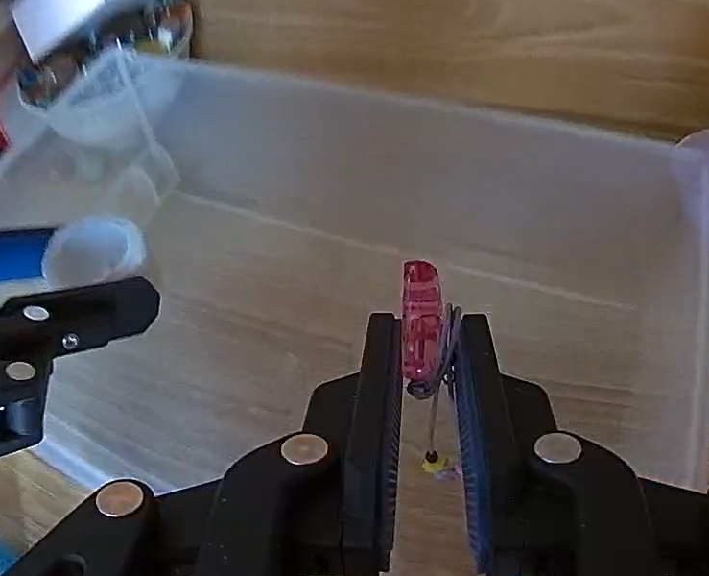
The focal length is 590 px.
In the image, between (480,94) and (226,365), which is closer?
(226,365)

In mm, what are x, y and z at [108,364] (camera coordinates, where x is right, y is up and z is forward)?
(-105, -35, 238)

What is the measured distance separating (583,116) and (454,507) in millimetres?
211

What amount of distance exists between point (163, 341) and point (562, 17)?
234 mm

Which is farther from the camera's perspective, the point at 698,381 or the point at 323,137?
the point at 323,137

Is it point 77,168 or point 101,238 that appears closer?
point 101,238

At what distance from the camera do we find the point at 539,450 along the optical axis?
7.6 cm

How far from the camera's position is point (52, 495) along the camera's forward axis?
206mm

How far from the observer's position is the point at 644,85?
0.856 ft

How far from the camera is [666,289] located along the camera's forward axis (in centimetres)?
21.3

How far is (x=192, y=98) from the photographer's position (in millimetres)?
239

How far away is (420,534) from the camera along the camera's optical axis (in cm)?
18.5

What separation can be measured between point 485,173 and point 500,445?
0.147m

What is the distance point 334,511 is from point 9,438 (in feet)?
0.262

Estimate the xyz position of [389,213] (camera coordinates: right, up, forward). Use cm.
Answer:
(1.4, 3.1, 24.6)

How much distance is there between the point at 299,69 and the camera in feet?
1.063

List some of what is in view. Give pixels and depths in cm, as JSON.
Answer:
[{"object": "bin", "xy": [705, 321], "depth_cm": 13.5}, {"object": "small pink trinket", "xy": [419, 316], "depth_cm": 12.2}, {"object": "roll", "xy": [96, 249], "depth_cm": 18.4}]

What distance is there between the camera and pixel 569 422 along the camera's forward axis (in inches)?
7.79
